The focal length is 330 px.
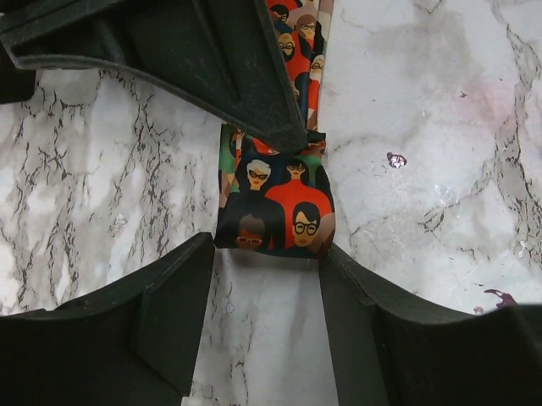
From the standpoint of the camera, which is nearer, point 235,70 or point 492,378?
point 492,378

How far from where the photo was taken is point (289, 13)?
0.558 feet

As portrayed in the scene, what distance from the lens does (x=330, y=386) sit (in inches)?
5.52

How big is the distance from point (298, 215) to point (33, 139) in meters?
0.159

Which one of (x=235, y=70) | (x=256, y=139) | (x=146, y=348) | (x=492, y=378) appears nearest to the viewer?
(x=492, y=378)

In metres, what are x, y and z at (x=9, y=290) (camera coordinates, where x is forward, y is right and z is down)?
(0.162, -0.130, 0.041)

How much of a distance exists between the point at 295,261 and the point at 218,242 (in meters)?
0.042

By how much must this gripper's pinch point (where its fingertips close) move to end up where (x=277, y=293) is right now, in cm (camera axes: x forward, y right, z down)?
(0.2, 0.8, 2.1)

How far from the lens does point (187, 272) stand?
11.0 cm

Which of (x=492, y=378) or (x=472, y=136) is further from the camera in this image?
(x=472, y=136)

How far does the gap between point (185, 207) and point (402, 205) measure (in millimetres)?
105

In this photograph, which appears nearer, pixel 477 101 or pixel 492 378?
pixel 492 378

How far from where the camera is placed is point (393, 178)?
6.27 inches

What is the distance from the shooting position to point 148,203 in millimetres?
167

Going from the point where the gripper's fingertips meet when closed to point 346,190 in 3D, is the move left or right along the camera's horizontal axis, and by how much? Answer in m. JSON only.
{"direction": "right", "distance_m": 0.042}

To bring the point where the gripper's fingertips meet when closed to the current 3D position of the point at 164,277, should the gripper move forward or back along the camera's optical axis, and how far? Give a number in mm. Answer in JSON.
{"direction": "back", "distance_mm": 55}

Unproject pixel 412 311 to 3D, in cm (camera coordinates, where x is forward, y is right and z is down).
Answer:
(6.9, 2.9, 2.2)

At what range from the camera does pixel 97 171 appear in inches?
6.83

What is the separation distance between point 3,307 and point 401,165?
0.676 ft

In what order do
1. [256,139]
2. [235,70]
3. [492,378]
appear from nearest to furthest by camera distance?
[492,378] < [235,70] < [256,139]

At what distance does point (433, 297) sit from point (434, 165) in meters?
0.062

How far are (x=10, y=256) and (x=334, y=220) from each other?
0.163m

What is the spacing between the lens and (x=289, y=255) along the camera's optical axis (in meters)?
0.129

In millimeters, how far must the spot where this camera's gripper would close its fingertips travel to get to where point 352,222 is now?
46

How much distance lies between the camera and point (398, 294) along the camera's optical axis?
83 mm

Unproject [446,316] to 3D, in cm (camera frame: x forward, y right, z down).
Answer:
(6.4, 3.4, 2.1)

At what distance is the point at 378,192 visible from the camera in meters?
0.158
